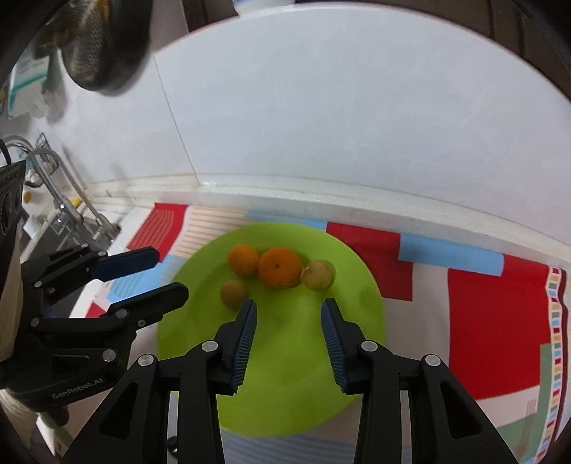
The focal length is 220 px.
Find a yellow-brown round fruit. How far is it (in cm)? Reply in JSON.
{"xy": [232, 292], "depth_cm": 19.8}
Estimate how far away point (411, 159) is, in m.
0.174
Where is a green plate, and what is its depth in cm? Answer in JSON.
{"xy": [288, 393], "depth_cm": 14.9}
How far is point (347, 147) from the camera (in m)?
0.190
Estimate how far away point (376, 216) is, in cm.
22.4
